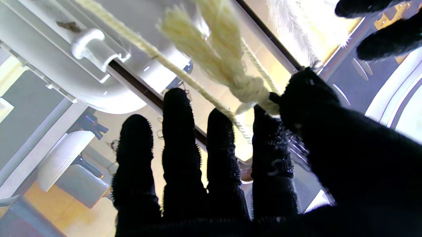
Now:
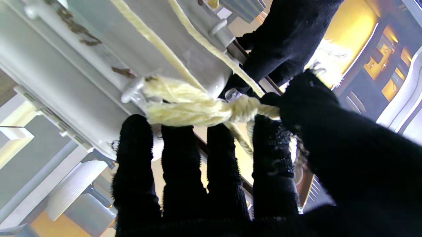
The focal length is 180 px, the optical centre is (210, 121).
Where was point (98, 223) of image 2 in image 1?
[91, 193]
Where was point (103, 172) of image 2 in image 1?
[91, 143]
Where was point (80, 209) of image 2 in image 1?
[71, 179]
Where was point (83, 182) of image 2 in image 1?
[71, 153]
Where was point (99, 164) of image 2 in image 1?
[86, 134]
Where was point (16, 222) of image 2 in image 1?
[9, 193]
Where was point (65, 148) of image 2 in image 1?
[49, 118]
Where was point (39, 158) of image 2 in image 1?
[23, 129]
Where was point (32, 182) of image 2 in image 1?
[19, 154]
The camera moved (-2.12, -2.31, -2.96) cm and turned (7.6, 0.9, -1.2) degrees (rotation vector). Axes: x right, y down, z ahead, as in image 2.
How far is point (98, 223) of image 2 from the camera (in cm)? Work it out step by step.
Match in image 1: (91, 193)
Lens distortion: small
Corrected for the turn = (91, 193) rotated by (-7.6, -0.9, 1.2) degrees = (77, 221)
Parallax in x = 77 - 98 = -21 px
Pixels from centre = 77 - 210 = -133 px
Depth = (focal length * move right - pixels from centre * move ahead) / parallax = (180 * (-2.12) - (-133) * (-2.96)) / (-21) = (-381.6 - 393.68) / (-21) = -775.28 / (-21) = 36.9 cm
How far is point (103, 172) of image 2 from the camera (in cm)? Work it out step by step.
Match in image 1: (91, 143)
Lens distortion: small
Corrected for the turn = (91, 143) rotated by (-7.6, -0.9, 1.2) degrees = (83, 166)
Parallax in x = 83 - 103 = -20 px
Pixels from centre = 83 - 210 = -127 px
Depth = (focal length * move right - pixels from centre * move ahead) / parallax = (180 * (-2.12) - (-127) * (-2.96)) / (-20) = (-381.6 - 375.92) / (-20) = -757.52 / (-20) = 37.9 cm
